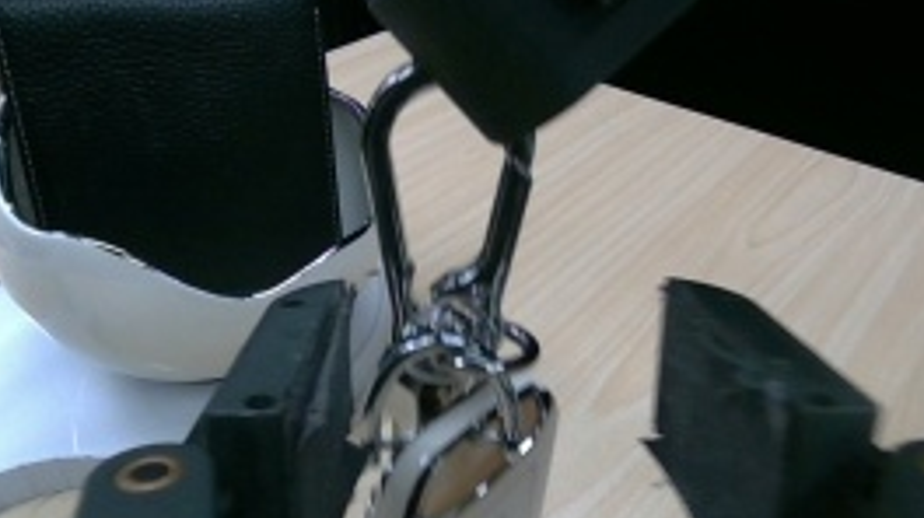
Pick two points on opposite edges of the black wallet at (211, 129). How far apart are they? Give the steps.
True span ≈ 9.7 cm
Opposite edges: (9, 147), (326, 119)
Span in pixels = √((326 − 9)² + (147 − 119)²) = 318 px
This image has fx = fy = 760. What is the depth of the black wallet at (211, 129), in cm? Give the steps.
Depth = focal length × true span / span in pixels = 760 × 9.7 / 318 = 23.2 cm
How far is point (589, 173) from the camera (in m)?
0.426
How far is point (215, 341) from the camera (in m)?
0.230
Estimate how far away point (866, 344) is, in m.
0.318
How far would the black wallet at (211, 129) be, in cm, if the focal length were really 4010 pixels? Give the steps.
Depth = focal length × true span / span in pixels = 4010 × 9.7 / 318 = 122.3 cm
